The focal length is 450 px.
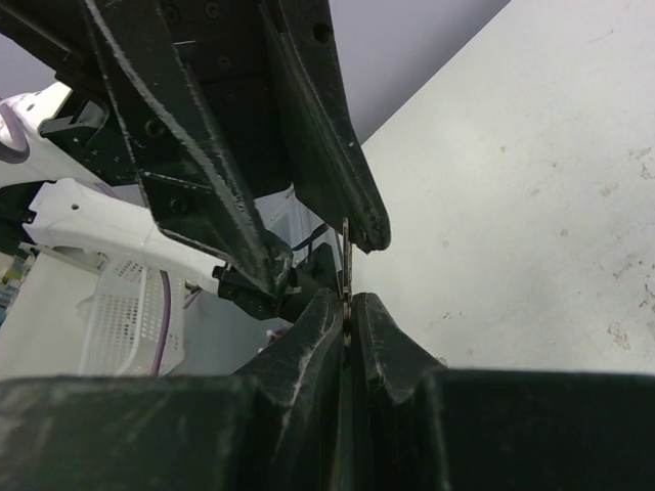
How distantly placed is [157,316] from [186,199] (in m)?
0.701

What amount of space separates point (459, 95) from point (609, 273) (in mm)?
334

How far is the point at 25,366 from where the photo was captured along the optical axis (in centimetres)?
228.2

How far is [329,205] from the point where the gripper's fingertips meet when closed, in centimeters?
3.4

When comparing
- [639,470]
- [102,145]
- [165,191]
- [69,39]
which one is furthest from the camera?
[102,145]

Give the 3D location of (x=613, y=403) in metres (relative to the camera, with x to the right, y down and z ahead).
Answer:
(0.021, 0.012, 0.031)

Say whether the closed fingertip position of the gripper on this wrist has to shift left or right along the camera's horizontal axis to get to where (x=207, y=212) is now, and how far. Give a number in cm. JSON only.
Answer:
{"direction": "left", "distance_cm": 5.0}

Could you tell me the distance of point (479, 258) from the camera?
0.427 metres

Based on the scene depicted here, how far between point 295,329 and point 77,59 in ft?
0.678

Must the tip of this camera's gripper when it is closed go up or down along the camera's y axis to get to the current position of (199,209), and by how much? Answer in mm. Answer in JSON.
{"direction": "up", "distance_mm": 32}

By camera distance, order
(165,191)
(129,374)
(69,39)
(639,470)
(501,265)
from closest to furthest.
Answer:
(639,470), (165,191), (69,39), (501,265), (129,374)

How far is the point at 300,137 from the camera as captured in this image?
0.168 metres

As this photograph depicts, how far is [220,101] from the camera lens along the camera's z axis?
0.176 metres

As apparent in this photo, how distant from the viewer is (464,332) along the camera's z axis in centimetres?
40.2

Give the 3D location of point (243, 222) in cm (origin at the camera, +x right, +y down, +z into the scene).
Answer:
(-2.4, -0.6, 12.7)

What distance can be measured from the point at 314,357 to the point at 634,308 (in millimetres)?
308

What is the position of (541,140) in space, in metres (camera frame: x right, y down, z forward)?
(0.217, -0.106, 0.434)

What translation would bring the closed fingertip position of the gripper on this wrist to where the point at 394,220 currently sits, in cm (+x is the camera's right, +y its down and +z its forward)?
(7.8, -5.0, 40.7)

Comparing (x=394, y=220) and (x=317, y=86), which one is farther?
(x=394, y=220)

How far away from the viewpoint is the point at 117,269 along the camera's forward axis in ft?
3.517

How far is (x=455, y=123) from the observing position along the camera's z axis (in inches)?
21.74

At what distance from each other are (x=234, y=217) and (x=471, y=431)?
0.107 meters

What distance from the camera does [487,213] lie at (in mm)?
446

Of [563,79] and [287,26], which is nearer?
[287,26]

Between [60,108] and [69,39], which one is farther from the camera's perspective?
[60,108]

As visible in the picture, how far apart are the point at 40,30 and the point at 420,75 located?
56.8cm

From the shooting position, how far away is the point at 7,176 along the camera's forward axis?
1.243ft
